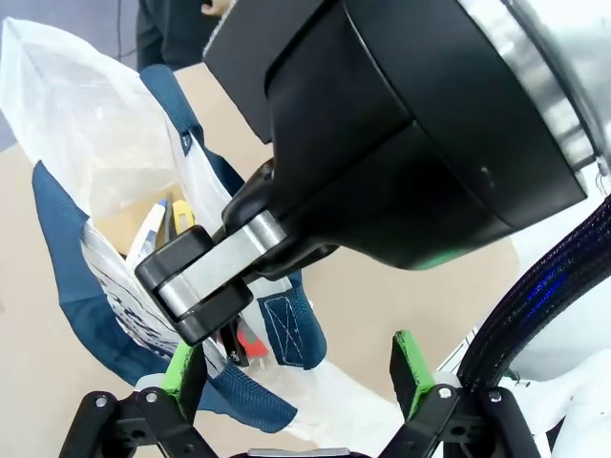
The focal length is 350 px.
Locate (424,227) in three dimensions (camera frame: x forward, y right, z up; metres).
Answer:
(0.067, 0.024, 0.001)

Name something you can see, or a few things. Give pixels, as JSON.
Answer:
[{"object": "white-and-blue marker", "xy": [148, 235]}, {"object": "bag", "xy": [87, 125]}]

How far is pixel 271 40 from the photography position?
6.9 centimetres

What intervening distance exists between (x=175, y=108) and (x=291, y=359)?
0.414 feet

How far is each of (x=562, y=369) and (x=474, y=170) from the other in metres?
1.031

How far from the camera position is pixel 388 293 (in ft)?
1.645

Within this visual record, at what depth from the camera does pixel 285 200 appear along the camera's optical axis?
80 millimetres

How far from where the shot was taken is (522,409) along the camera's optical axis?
1.698 ft

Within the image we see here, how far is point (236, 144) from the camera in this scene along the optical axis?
0.450 meters

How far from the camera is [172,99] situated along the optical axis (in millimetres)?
143

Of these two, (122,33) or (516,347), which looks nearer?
(516,347)

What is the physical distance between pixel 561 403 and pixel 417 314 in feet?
1.223

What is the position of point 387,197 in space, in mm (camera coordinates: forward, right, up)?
(66, 16, 7)

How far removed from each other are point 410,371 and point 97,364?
375 millimetres

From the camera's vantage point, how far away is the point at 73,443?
0.211 ft

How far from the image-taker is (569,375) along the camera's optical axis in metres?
0.491

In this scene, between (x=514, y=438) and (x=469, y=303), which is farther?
(x=469, y=303)

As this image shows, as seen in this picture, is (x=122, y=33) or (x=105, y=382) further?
(x=122, y=33)
